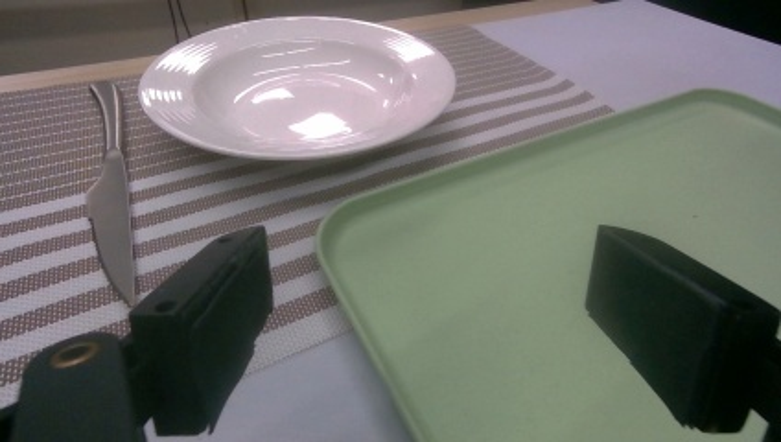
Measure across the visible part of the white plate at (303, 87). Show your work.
Physical size ≈ 20.3 cm
Edges: (139, 88), (454, 88)
Size in the image = 454 − 139 = 315 px
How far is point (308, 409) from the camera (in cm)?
15.1
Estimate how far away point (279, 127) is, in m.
0.277
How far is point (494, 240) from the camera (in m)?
0.214
